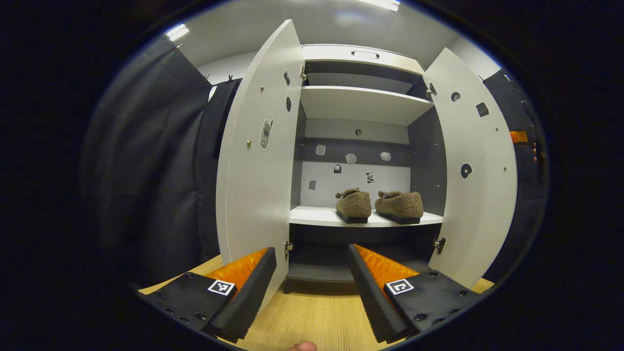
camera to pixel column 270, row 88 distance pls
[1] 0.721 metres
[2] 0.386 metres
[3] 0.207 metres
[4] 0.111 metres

3

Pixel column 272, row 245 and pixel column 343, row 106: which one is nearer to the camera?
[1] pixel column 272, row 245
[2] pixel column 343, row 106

1

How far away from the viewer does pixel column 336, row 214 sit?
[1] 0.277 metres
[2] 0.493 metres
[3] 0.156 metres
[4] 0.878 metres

2

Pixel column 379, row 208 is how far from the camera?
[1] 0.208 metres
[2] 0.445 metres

2

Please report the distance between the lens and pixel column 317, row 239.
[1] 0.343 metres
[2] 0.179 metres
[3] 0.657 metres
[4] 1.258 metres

3

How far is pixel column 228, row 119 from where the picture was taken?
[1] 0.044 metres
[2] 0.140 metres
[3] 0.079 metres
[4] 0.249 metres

2

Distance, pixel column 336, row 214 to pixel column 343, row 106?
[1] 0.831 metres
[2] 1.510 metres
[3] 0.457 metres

3

